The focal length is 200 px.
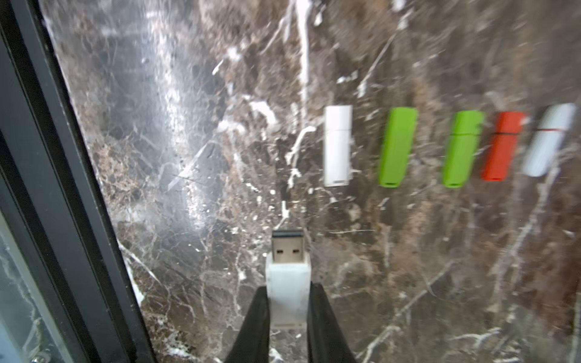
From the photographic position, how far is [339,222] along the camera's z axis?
17.7 centimetres

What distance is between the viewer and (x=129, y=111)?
13.4 cm

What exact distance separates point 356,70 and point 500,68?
122mm

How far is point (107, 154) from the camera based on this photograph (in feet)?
0.455

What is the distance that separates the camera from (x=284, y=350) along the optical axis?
0.677ft

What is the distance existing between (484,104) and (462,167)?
5.2 centimetres

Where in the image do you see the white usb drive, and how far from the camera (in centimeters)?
(286, 282), 8.2 centimeters

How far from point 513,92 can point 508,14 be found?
0.055 metres

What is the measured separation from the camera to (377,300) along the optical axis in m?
0.207

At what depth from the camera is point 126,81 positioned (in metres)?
0.129

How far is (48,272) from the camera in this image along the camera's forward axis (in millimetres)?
151

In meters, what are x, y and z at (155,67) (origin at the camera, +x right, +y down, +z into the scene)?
(-0.086, -0.067, 0.130)

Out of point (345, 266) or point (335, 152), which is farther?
point (345, 266)

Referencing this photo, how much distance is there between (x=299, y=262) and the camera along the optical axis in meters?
0.081

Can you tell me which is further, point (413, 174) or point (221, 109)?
point (413, 174)

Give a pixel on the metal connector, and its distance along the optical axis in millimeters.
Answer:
[287,250], 80 millimeters

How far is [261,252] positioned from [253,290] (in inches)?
1.45

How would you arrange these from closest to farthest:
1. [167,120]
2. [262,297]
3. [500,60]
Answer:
[262,297], [167,120], [500,60]

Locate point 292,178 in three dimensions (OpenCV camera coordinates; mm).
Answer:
(2, -2, 161)
